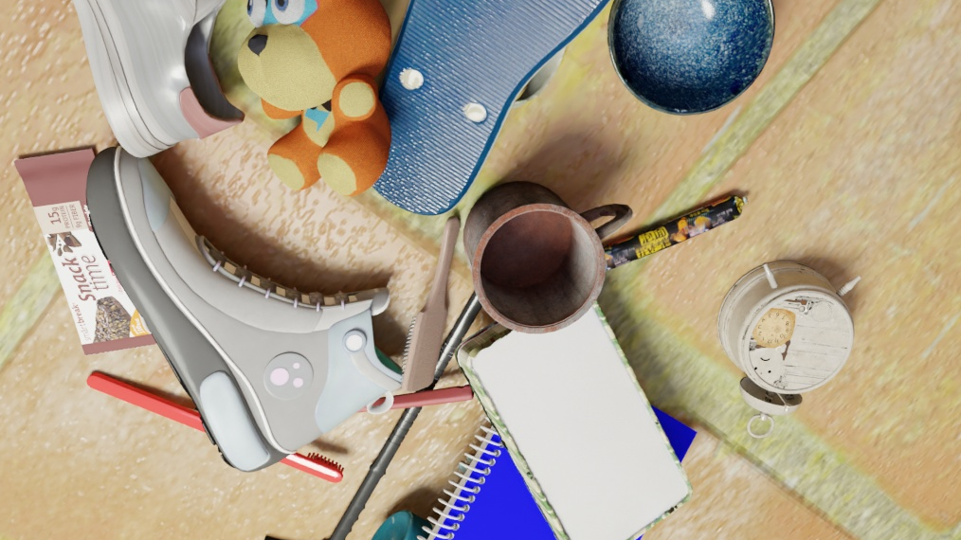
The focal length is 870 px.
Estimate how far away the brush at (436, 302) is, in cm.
66.4
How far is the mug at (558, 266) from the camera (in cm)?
62.4
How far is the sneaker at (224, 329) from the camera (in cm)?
63.4
